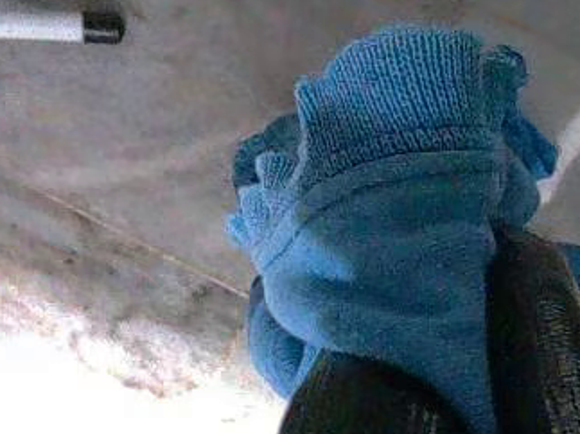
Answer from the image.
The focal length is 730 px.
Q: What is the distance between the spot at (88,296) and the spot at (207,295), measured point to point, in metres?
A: 0.102 metres.
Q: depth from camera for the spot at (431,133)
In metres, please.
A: 0.080 metres.
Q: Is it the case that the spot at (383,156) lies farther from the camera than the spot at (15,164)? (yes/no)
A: No.
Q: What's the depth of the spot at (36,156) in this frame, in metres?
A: 0.657 metres.
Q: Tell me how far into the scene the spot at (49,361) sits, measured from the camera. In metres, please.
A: 0.670 metres.
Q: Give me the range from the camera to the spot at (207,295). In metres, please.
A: 0.649 metres.
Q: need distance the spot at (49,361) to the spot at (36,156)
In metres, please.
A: 0.178 metres.
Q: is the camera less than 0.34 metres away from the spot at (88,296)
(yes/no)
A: No.
